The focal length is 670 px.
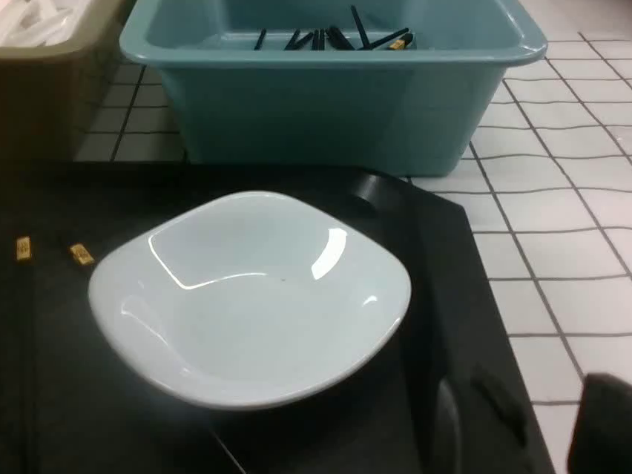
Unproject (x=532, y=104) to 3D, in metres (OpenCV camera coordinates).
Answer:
(0.158, -0.097, 0.505)

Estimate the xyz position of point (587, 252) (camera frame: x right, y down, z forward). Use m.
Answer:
(0.143, 0.008, 0.365)

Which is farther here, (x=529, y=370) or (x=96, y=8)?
(x=96, y=8)

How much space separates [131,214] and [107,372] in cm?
12.0

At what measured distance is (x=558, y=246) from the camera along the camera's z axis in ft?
1.209

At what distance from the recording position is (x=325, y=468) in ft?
0.830

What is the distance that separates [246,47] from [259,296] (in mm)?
341

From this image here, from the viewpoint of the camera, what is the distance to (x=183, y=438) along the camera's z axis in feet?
0.860

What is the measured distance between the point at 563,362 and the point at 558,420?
1.31 inches

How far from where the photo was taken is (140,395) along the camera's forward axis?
27.9cm

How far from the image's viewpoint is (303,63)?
0.344 m

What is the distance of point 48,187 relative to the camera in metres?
0.403

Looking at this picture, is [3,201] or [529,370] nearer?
[529,370]

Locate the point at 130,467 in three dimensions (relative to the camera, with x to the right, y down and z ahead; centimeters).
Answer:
(-7.0, 8.8, 25.2)

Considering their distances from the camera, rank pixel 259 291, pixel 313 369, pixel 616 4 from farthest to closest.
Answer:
pixel 616 4
pixel 259 291
pixel 313 369

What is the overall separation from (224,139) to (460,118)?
0.136m

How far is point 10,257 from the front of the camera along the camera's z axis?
0.350 meters

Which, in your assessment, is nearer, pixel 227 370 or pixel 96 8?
pixel 227 370

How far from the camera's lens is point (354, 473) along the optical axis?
0.825 feet

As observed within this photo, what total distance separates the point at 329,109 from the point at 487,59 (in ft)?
0.284

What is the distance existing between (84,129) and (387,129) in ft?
0.669

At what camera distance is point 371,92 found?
0.367 m

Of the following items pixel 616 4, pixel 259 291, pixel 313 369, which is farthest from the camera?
pixel 616 4
